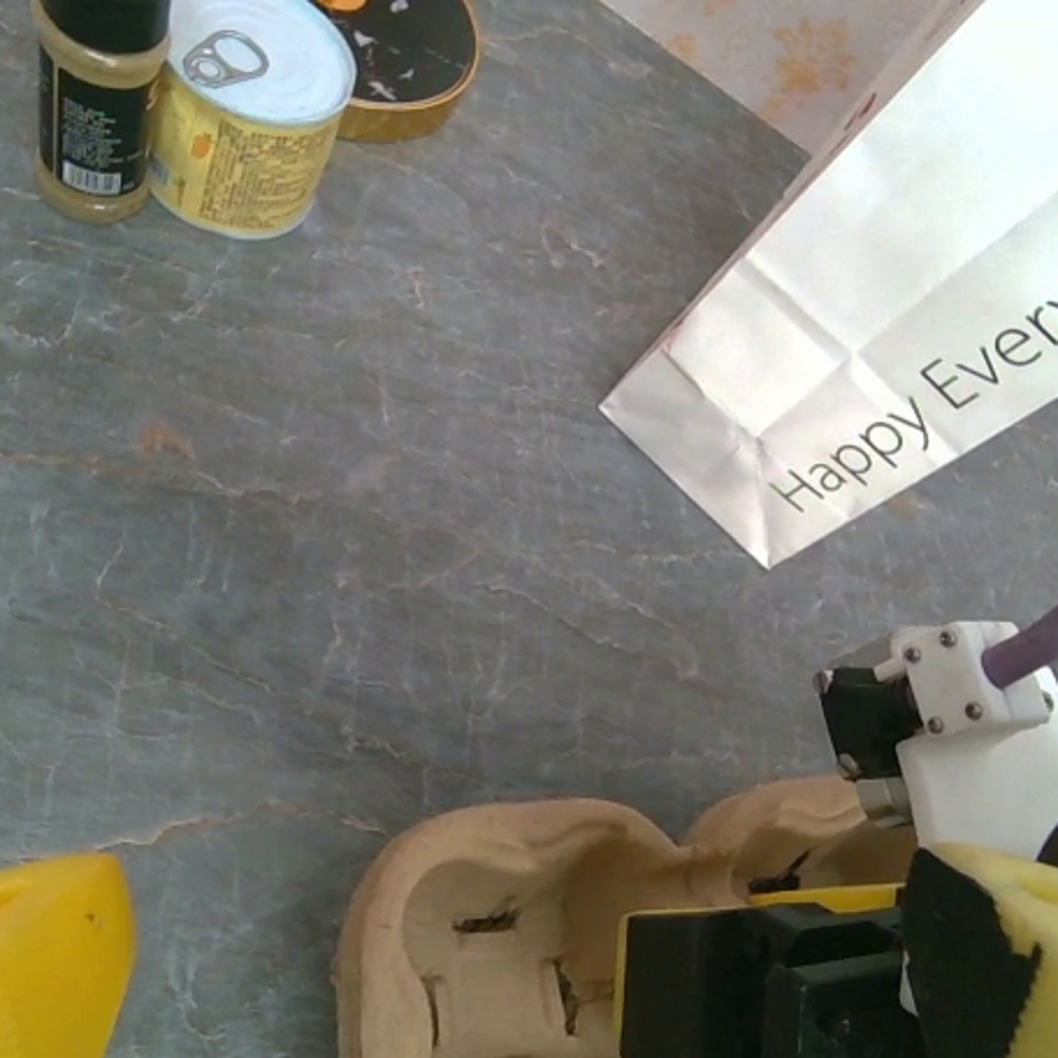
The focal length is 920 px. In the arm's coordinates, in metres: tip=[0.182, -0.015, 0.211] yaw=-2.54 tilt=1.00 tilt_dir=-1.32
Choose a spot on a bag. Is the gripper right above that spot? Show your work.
Bag: pixel (1031, 203)
Where the gripper would land: (179, 968)
Error right in the image: about 0.186 m
Error up in the image: about 0.207 m
Image right, in the arm's axes = (cos(yaw), sin(yaw)) = (cos(-2.54), sin(-2.54)) = (-0.824, -0.566)
Image up, in the arm's axes = (-sin(yaw), cos(yaw)) = (0.566, -0.824)
Move = error right * image right + error up * image up = 0.186 * (-0.824, -0.566) + 0.207 * (0.566, -0.824) = (-0.036, -0.276) m
Goal = tip + move = (0.182, -0.015) + (-0.036, -0.276) = (0.146, -0.291) m
Length of the move = sqrt((-0.036)^2 + (-0.276)^2) = 0.278 m
Lined up (within 0.02 m)? 0.278 >= 0.02, so no
